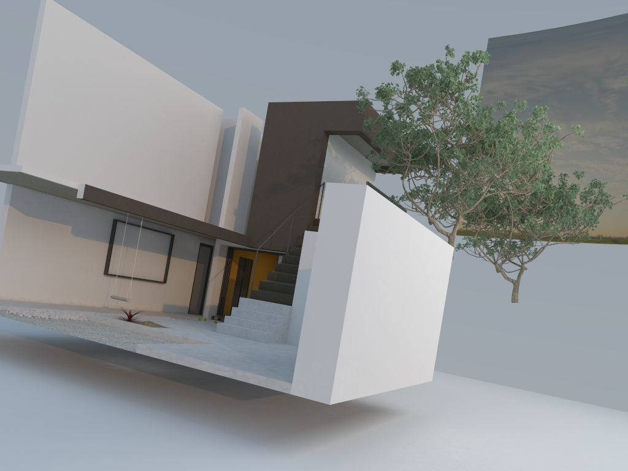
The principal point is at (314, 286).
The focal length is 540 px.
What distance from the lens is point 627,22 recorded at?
2053cm

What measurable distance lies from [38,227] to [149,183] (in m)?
3.14

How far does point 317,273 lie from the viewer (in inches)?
233

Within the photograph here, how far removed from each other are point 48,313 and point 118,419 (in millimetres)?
4204

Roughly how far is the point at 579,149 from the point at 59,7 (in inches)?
733

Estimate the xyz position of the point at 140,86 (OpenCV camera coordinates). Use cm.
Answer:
(-401, -461, 1249)

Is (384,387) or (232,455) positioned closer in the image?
(232,455)

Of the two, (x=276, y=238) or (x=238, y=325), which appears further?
(x=276, y=238)

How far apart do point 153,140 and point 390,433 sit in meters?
9.21

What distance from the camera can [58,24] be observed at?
34.5 feet

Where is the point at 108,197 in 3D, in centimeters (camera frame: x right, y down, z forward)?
(-369, -161, 975)

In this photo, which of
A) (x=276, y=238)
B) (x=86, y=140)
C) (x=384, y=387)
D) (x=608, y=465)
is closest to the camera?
(x=384, y=387)

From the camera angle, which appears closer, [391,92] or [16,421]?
[16,421]

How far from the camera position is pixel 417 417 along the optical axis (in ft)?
30.5

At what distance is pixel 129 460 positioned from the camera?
4880 mm

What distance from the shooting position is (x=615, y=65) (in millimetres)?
20602

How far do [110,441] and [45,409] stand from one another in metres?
1.23

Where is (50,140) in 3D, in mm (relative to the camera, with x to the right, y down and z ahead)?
(-5215, -2889, 10720)

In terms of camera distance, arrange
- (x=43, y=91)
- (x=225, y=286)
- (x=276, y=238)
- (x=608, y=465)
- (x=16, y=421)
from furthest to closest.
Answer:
(x=225, y=286)
(x=276, y=238)
(x=43, y=91)
(x=608, y=465)
(x=16, y=421)

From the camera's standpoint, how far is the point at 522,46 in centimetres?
2309

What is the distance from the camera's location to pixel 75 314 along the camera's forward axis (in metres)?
9.92

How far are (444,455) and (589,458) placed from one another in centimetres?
294

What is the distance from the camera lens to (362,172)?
15.5 metres
